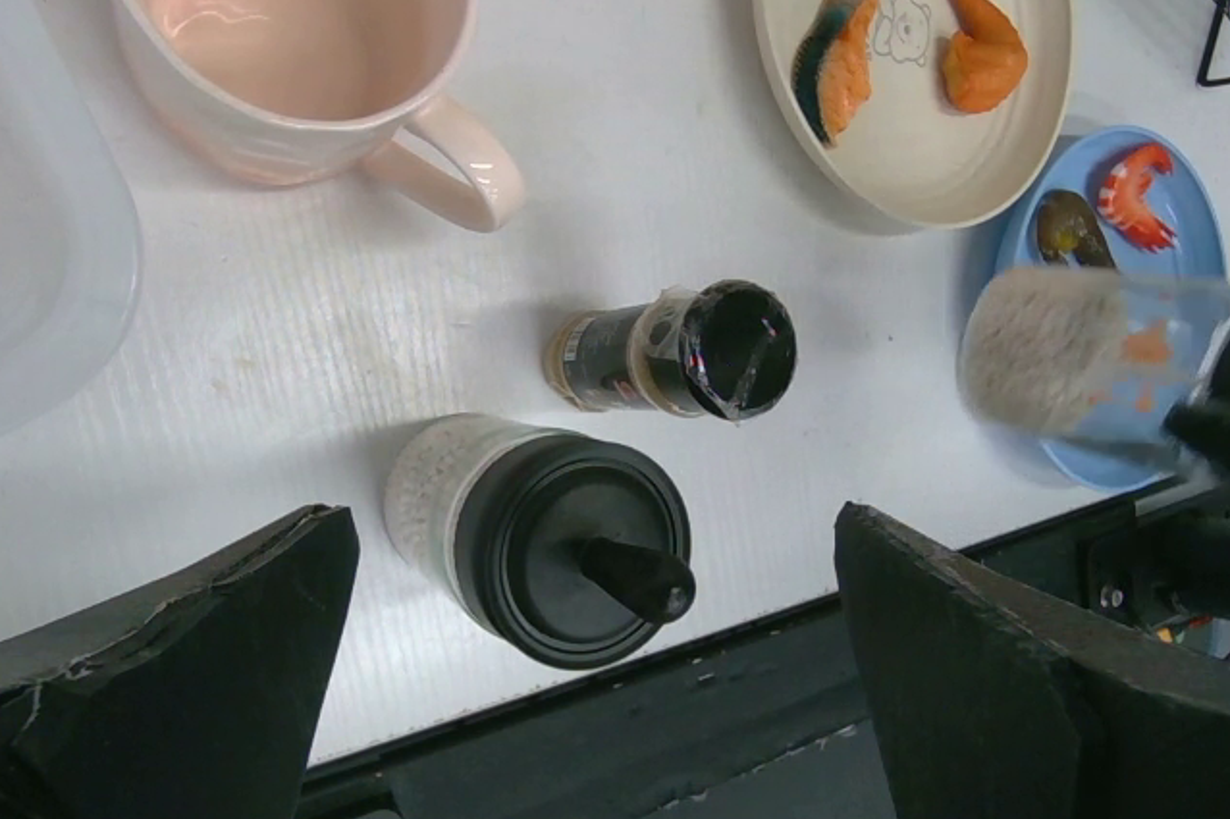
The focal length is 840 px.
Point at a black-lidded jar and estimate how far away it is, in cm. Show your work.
Location: (534, 513)
Edges: (484, 627), (600, 441)
Span in pixels = √((600 - 484)² + (627 - 441)²) = 219 px
Actual span ≈ 5.7 cm
Depth = focal length · actual span / span in pixels = 840 · 5.7 / 219 = 21.9 cm
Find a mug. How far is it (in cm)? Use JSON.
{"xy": [295, 47], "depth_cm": 27.7}
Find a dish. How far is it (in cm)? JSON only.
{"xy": [937, 166], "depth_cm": 41.3}
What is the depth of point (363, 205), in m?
0.294
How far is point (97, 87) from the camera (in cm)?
25.6
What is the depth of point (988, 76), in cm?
40.2
